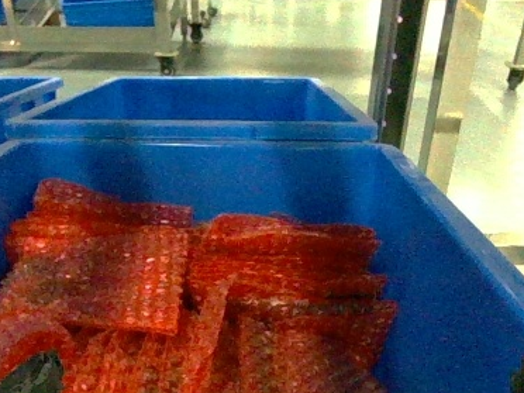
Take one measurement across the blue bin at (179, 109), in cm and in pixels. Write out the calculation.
Physical size ≈ 36.4 cm
Opposite edges: (35, 109), (358, 109)
Size in the image = 358 − 35 = 323 px
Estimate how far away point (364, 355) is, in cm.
43.4
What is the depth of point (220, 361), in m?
0.37
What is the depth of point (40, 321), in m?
0.34
